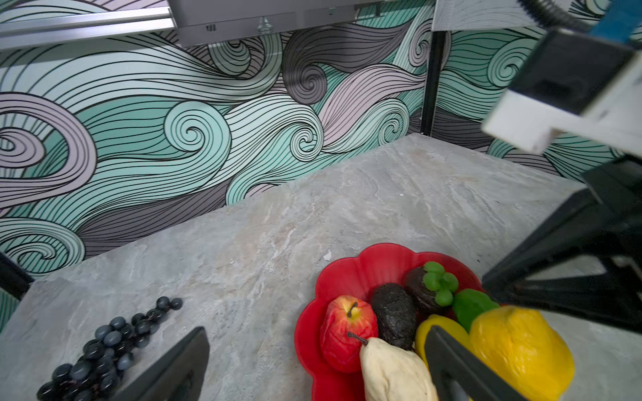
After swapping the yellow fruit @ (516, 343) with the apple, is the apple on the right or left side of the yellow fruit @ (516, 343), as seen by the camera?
right

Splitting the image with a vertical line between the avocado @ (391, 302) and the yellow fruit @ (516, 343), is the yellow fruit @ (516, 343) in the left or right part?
right

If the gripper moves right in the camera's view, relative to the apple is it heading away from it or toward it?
toward it

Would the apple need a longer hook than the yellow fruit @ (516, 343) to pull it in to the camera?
yes

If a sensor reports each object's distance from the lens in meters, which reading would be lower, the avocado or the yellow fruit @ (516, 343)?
the yellow fruit

